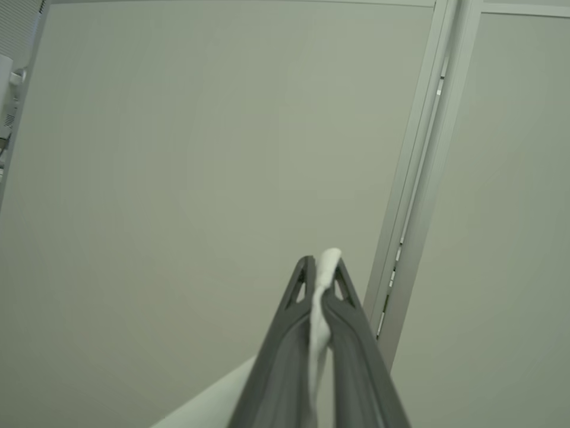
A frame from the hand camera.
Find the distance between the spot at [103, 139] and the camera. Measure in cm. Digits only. 63.5
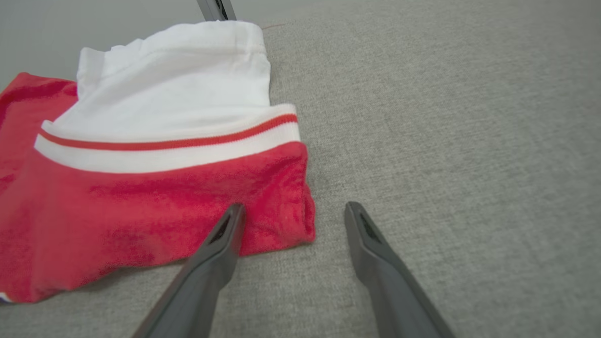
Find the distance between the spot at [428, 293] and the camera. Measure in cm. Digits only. 8.3
